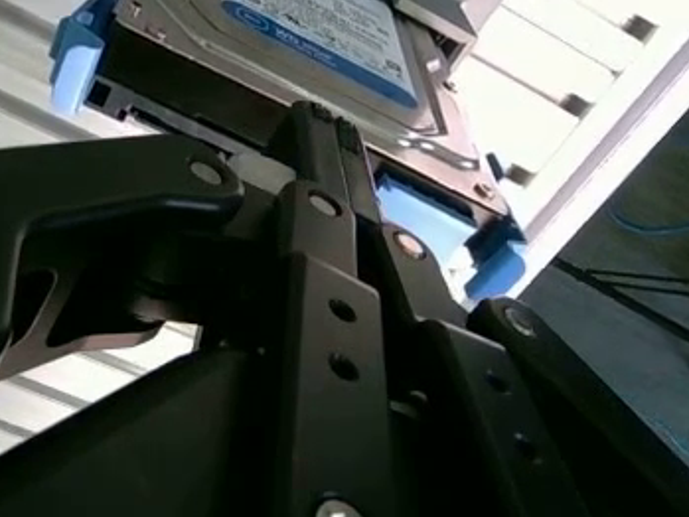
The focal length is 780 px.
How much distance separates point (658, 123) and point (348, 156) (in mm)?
252

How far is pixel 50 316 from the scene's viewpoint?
0.335ft

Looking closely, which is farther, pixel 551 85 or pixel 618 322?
pixel 618 322

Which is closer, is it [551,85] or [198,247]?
[198,247]

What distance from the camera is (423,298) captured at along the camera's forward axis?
11.3cm

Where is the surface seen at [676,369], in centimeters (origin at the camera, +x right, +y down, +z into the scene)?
(63.5, 21.2, 159.9)

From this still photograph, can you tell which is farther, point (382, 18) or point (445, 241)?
point (382, 18)

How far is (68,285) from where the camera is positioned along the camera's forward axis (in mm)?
100

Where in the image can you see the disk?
(310, 16)

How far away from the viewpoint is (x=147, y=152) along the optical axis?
10.8 cm

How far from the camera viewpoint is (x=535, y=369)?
0.11 metres

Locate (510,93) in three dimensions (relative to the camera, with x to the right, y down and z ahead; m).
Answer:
(0.070, -0.071, 0.341)

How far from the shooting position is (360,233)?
126 mm

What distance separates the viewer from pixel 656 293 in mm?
1472

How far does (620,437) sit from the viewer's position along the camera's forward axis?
0.10 meters

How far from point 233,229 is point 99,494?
5.2 centimetres

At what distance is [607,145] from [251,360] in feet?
1.00

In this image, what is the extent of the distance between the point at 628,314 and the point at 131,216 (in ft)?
4.99
